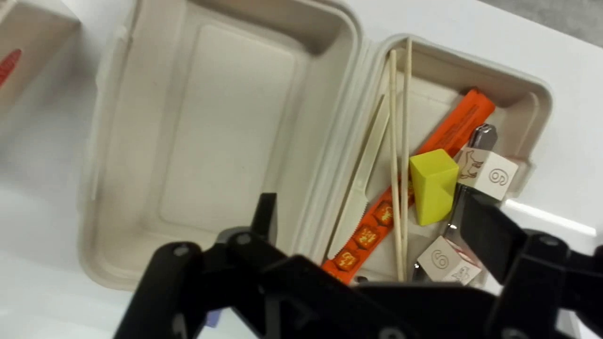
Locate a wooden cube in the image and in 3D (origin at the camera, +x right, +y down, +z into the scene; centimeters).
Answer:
(489, 171), at (13.9, 0.0, 25.9)

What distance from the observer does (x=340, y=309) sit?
0.08 metres

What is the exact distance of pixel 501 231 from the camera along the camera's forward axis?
12.9 centimetres

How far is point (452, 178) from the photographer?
26.7 centimetres

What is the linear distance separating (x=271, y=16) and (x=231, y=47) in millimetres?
41

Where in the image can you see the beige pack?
[225, 127]

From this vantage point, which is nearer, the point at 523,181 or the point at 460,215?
the point at 523,181

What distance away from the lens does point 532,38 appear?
0.28 m

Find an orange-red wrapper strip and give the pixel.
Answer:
(466, 120)

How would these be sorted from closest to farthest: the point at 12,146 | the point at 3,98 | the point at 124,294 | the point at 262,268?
the point at 262,268
the point at 3,98
the point at 12,146
the point at 124,294

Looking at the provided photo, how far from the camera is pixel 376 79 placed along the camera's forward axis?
9.94 inches

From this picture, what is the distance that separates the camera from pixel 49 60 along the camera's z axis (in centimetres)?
27.5

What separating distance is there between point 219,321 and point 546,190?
320mm

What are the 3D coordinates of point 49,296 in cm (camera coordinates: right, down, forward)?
(-23.6, 11.7, 32.1)

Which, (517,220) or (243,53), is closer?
(243,53)

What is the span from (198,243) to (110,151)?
4.19 inches

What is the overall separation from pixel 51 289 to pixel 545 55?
1.559 feet

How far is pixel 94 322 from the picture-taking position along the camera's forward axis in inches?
13.01

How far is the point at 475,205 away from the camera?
0.15 metres

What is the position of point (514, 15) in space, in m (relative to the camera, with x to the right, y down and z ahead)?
(0.166, -0.123, 0.273)
